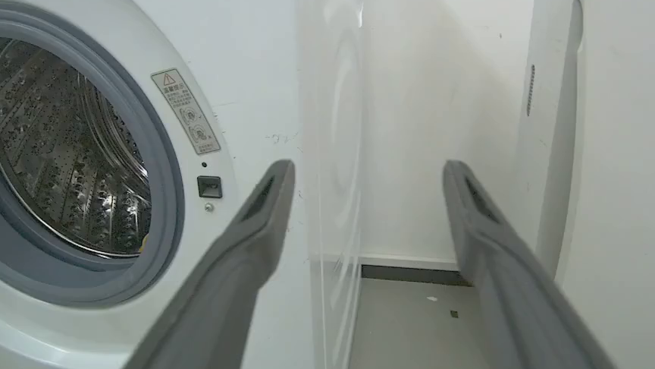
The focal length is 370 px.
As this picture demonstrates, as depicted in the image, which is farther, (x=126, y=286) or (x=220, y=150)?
(x=126, y=286)

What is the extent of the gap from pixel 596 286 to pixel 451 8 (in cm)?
56.0

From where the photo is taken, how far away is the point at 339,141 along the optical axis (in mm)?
511

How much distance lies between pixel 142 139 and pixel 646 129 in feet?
1.785

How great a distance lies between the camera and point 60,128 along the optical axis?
772 mm

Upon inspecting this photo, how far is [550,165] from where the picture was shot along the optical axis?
0.477m

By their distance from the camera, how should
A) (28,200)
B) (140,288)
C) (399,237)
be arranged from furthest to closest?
1. (399,237)
2. (28,200)
3. (140,288)

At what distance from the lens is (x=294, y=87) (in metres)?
0.299

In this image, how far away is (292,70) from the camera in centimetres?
29.4

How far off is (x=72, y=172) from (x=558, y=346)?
2.967ft

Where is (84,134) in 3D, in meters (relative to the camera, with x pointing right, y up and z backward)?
(-0.505, 0.105, -0.815)

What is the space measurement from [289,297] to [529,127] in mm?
442

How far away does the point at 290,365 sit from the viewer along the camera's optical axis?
0.421 metres

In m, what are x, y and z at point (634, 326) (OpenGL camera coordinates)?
(0.429, -0.200, -0.495)

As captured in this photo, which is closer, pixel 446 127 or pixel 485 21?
pixel 485 21

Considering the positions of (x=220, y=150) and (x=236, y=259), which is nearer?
(x=236, y=259)

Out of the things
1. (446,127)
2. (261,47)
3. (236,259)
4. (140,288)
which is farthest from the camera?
(446,127)

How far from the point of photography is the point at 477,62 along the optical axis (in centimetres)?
74.3

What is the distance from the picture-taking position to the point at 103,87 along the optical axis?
350 mm

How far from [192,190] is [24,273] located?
0.277 m

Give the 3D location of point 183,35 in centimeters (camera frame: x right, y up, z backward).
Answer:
(-11.5, 12.0, -30.1)

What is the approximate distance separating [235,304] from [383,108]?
0.781m

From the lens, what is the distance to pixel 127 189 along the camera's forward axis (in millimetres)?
813
